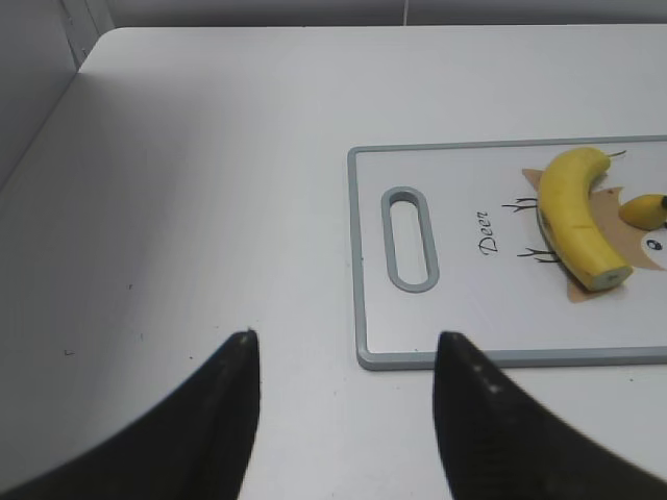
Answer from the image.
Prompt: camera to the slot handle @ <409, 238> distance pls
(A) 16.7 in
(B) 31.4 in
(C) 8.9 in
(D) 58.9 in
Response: A

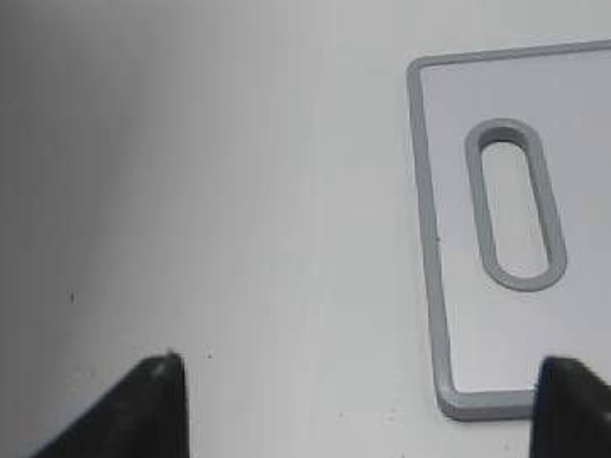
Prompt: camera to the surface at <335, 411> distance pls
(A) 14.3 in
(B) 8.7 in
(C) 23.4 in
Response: A

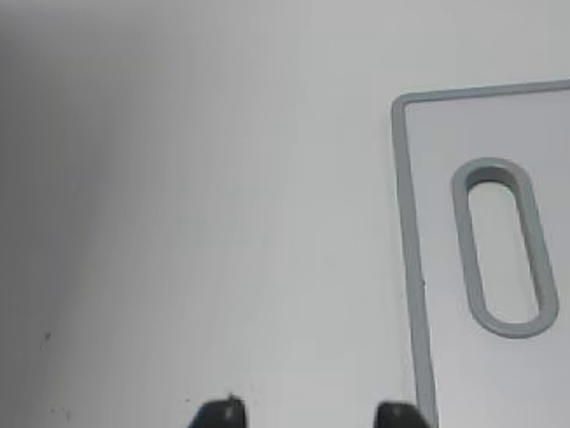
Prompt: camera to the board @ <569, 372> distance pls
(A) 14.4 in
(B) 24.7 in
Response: A

